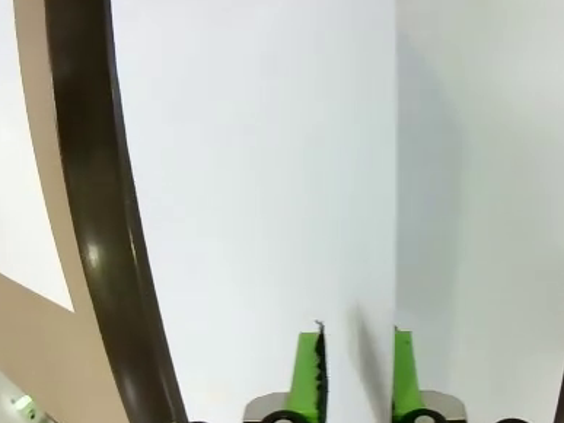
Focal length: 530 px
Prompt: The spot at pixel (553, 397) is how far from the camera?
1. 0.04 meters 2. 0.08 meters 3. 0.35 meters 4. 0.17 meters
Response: 4. 0.17 meters

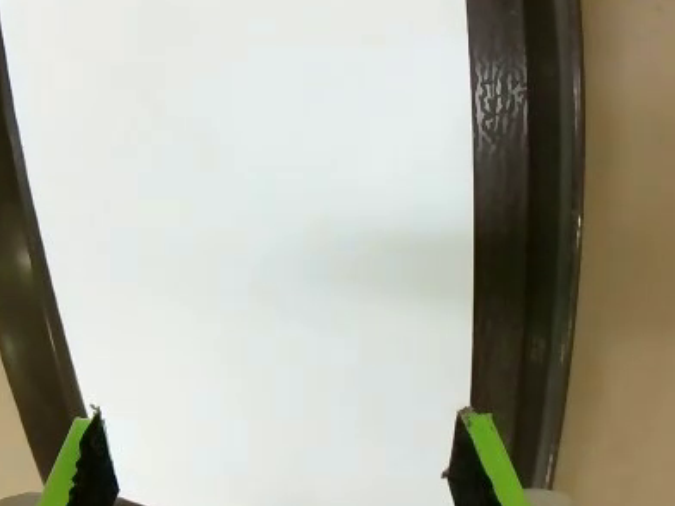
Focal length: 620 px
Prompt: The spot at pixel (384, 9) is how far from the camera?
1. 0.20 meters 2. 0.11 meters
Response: 1. 0.20 meters

